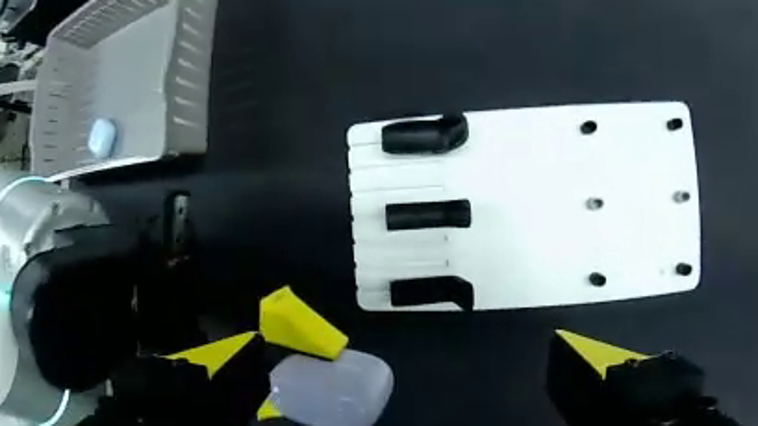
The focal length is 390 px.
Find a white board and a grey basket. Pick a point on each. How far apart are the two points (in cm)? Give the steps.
White board: pixel (573, 200), depth ~ 29.3 cm
Grey basket: pixel (128, 62), depth ~ 39.2 cm
Gap in the image plane ~ 54.3 cm
Depth gap = 39.2 - 29.3 = 9.9 cm
Distance = sqrt(gap in the image plane**2 + depth gap**2) = sqrt(54.3**2 + 9.9**2) = 55.2 cm
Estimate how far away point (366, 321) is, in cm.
32.5
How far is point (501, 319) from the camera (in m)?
0.30
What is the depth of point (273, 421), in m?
0.34
